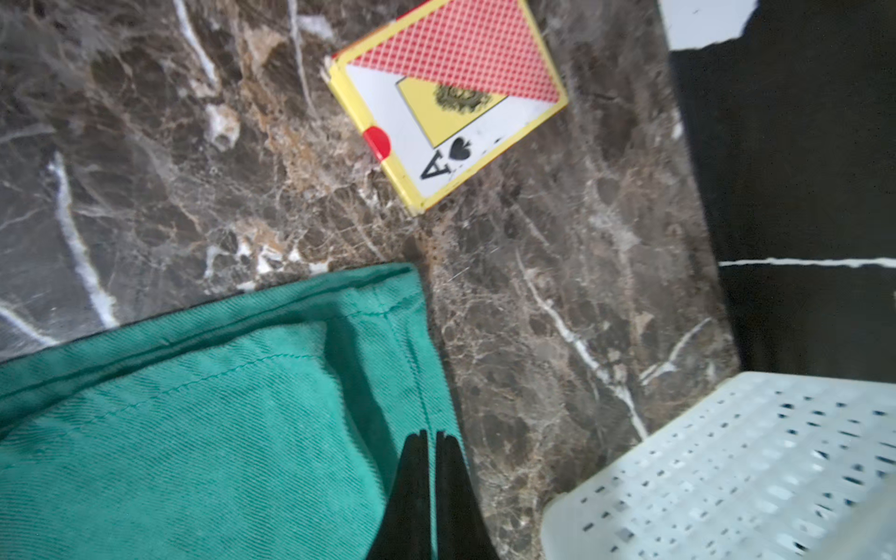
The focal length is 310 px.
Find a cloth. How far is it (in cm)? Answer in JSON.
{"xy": [206, 432], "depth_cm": 13.2}
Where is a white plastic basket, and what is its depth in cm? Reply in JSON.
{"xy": [757, 471], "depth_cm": 15.4}
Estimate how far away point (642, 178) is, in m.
0.20
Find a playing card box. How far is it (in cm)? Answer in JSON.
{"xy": [446, 84], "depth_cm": 13.7}
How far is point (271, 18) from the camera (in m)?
0.13
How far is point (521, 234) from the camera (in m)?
0.17
